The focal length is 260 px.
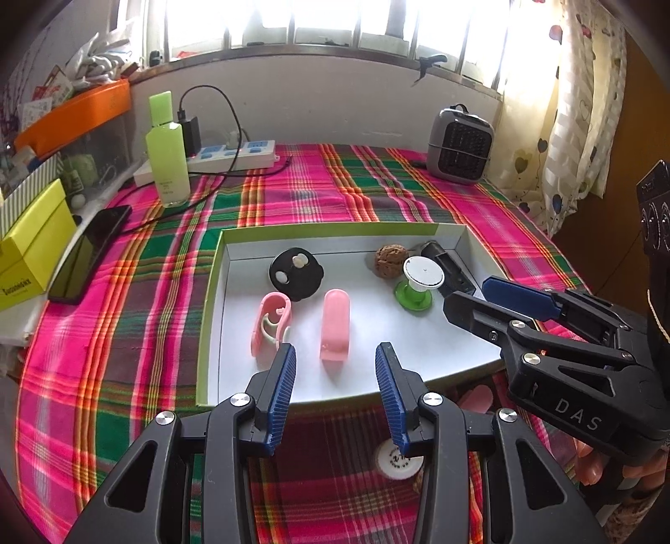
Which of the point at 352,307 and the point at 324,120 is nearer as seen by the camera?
the point at 352,307

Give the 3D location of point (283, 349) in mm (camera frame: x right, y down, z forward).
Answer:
(-23, 29, 112)

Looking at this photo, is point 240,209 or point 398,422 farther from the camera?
point 240,209

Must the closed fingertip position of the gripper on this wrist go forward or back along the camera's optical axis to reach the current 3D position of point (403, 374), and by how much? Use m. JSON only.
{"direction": "back", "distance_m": 0.039}

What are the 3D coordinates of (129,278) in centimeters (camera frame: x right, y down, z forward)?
(-20.6, -0.6, 19.8)

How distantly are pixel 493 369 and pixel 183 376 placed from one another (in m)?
0.22

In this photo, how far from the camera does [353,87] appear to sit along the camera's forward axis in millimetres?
448

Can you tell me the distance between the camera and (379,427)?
5.59 inches

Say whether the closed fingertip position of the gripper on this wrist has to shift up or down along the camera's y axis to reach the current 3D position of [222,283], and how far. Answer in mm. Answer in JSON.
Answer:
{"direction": "up", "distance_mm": 36}

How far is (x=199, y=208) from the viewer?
28.1cm

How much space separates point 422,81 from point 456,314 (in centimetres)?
60.4

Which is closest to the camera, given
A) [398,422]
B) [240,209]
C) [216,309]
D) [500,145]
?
[398,422]

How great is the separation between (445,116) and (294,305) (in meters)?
0.38

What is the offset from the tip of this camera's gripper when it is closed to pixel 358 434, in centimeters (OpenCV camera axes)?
(1.4, 5.7, 0.7)

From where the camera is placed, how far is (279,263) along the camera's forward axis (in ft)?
0.63

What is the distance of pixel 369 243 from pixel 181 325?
178 mm

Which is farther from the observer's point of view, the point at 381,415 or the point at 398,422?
the point at 381,415

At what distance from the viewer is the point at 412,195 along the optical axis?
0.34 meters

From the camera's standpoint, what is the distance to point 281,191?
0.31m

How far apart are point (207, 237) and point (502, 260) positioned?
1.113 ft

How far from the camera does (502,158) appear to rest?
554 millimetres

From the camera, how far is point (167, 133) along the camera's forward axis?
0.22 meters

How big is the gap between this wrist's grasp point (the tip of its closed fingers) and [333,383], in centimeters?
4.0

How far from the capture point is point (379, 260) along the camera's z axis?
0.696 ft

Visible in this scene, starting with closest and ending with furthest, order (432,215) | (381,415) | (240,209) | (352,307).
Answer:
(381,415) → (352,307) → (240,209) → (432,215)

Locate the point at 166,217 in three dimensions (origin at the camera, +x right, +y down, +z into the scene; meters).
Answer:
(-0.210, -0.083, 0.266)

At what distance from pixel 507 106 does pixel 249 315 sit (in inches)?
31.32
